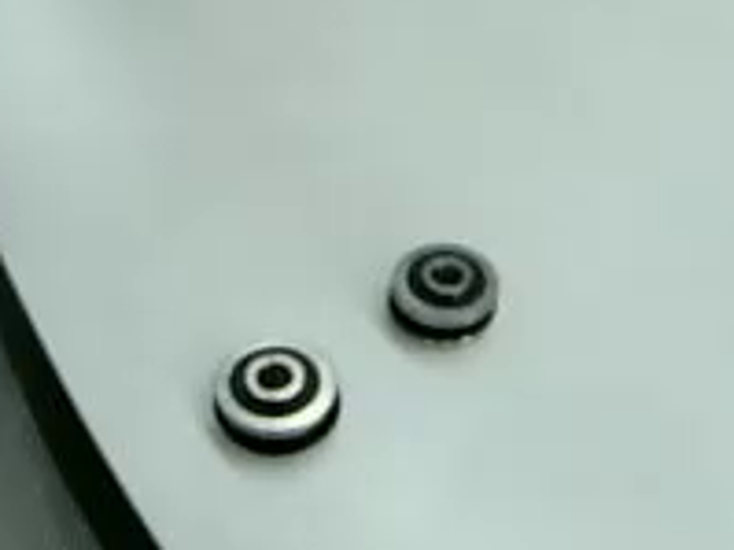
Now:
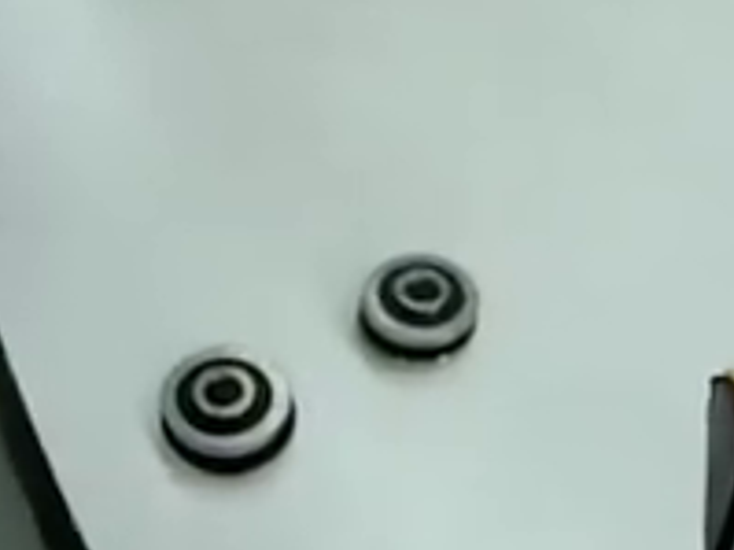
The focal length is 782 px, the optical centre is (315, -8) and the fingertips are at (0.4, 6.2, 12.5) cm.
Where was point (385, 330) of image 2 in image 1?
[414, 314]
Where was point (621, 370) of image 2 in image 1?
[647, 353]
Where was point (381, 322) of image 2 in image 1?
[411, 307]
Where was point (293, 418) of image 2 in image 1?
[338, 401]
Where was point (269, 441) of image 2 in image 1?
[318, 423]
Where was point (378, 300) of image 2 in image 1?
[406, 286]
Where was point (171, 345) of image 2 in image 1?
[218, 335]
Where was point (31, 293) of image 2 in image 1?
[68, 293]
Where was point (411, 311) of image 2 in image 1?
[438, 295]
